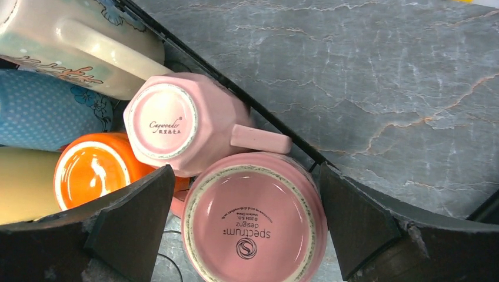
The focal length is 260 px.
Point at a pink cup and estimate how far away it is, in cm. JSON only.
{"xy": [255, 224], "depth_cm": 13.3}
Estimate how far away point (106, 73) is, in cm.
22.4
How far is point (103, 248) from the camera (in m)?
0.08
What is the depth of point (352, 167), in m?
0.27
